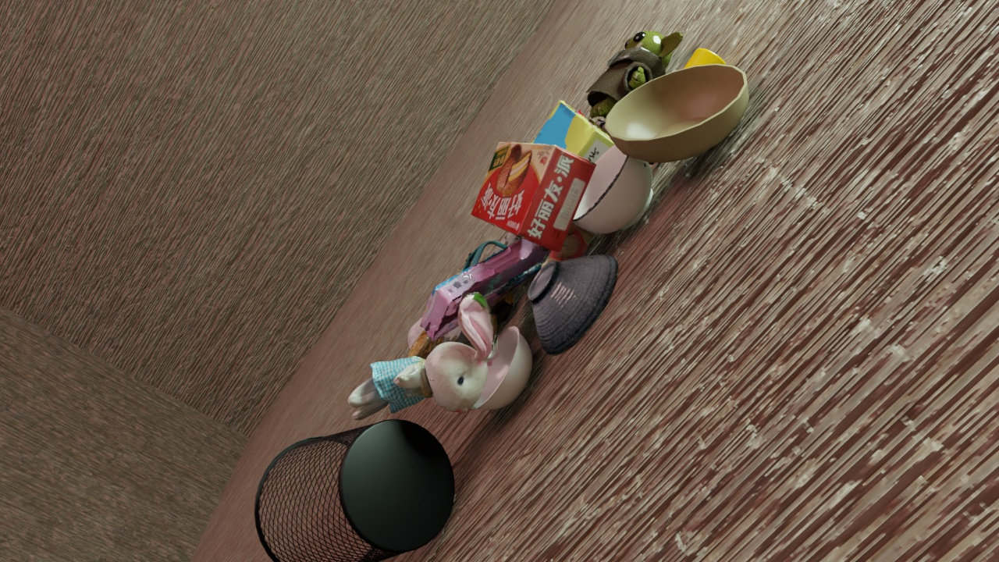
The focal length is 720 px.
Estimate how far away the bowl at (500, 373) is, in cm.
85.3
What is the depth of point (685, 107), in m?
0.749
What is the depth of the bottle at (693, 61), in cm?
86.4
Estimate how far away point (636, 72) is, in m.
1.021
